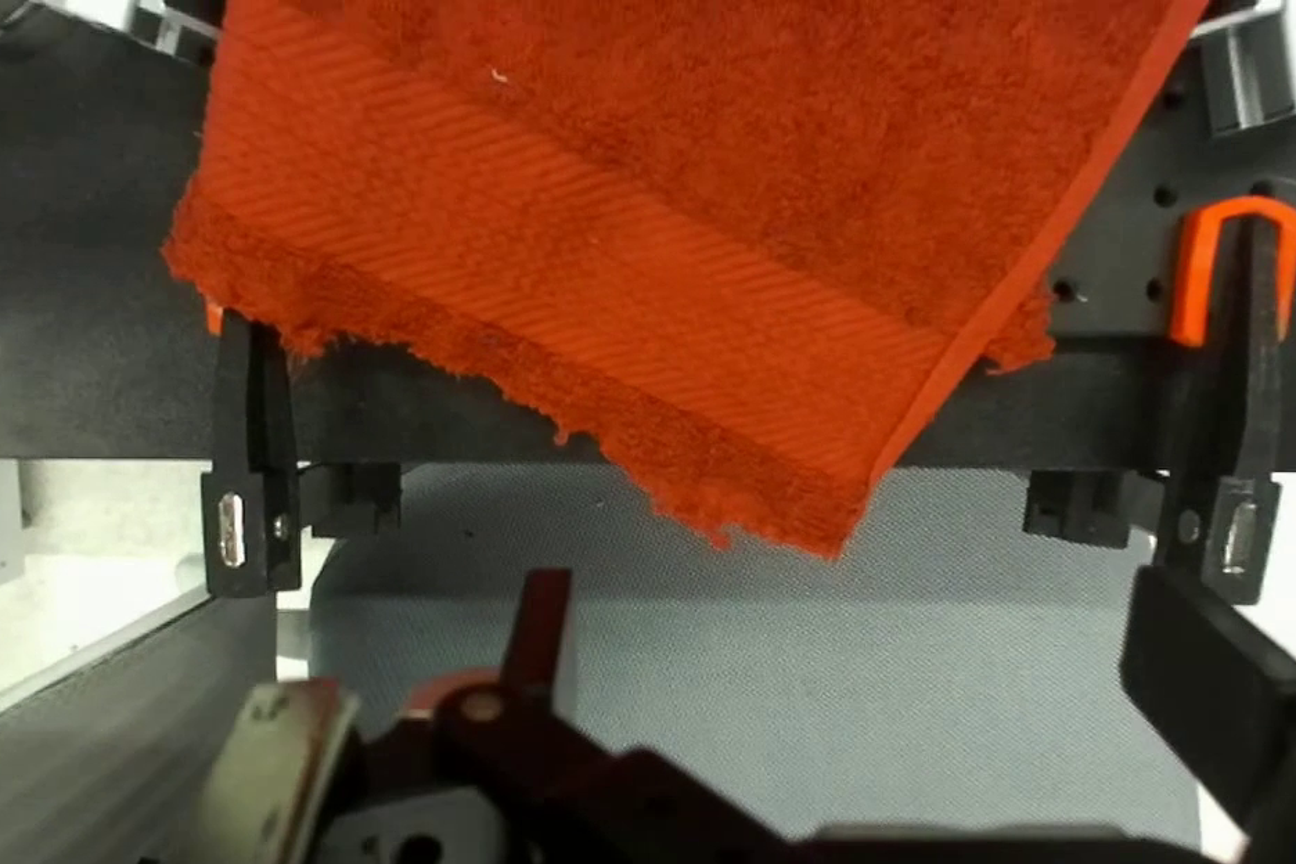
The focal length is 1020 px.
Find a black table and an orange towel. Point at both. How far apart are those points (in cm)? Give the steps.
Black table: at (13, 276), depth ~ 30.5 cm
Orange towel: at (648, 180), depth ~ 26.7 cm
Difference in the image plane ~ 19.3 cm
Depth difference = 30.5 - 26.7 = 3.8 cm
Straight-line distance = sqrt(difference in the image plane**2 + depth difference**2) = sqrt(19.3**2 + 3.8**2) = 19.7 cm
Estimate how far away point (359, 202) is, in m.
0.260
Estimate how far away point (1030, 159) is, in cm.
25.7
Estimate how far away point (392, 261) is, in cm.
26.9
